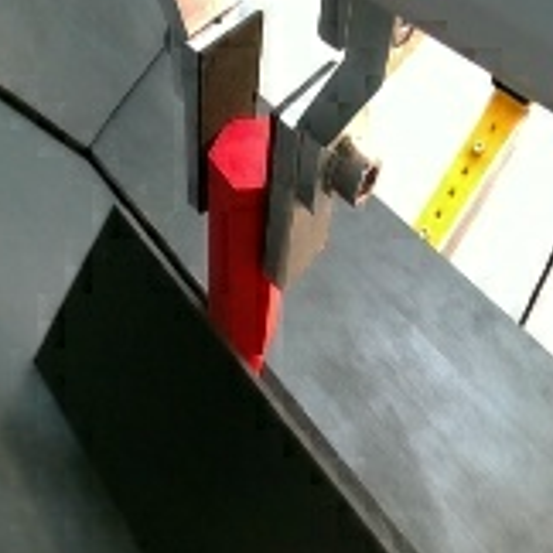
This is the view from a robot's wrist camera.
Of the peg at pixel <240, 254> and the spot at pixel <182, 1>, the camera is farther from the peg at pixel <240, 254>.
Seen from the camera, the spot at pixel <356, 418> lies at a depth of 37.7 cm.
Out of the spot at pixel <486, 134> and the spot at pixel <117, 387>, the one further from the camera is the spot at pixel <486, 134>.
